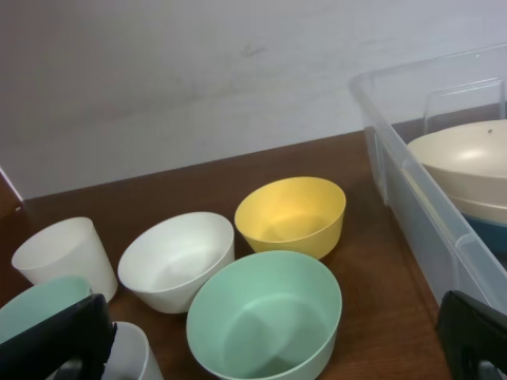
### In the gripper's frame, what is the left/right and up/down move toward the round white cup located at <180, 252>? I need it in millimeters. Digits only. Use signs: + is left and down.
(+113, +165)

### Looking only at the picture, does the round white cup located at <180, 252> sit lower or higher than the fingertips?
higher

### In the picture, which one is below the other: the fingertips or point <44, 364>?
point <44, 364>

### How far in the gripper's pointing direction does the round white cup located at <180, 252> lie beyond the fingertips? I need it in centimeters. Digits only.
25.0

